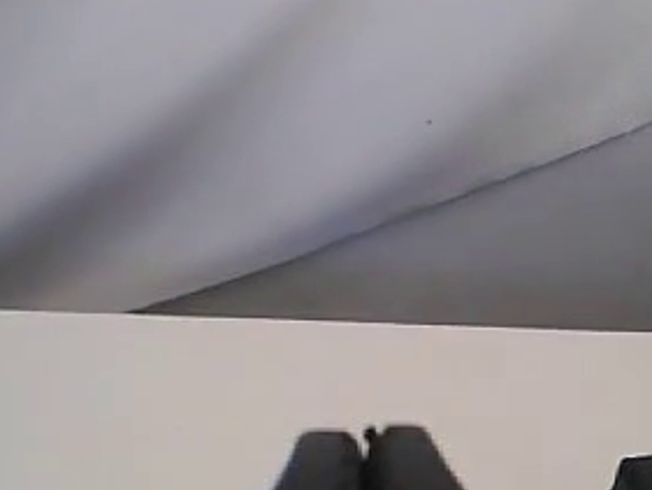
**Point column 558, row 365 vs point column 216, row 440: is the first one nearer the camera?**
Nope

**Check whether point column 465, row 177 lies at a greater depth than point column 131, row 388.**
Yep

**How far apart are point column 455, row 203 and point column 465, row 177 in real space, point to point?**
About 2.4cm

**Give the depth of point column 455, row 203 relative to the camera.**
About 92.4cm

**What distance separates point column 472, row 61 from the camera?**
About 87.2cm

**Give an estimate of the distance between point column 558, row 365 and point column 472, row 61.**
About 28.0cm

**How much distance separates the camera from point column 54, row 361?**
About 65.0cm

